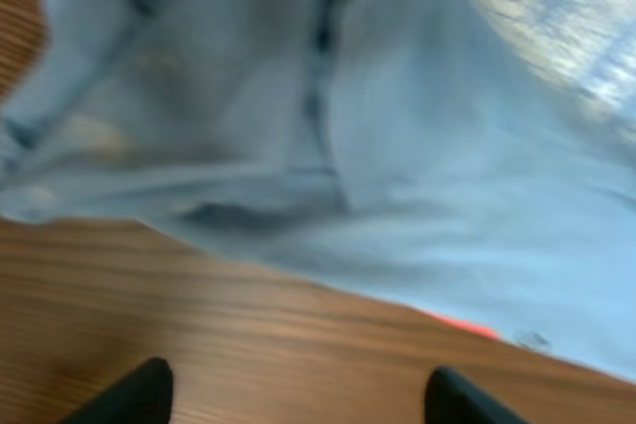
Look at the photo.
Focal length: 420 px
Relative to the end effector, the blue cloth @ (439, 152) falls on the right.
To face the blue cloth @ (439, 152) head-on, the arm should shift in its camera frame up.
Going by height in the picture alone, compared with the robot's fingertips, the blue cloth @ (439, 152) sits higher.
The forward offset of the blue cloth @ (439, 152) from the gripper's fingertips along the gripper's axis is 8 centimeters.
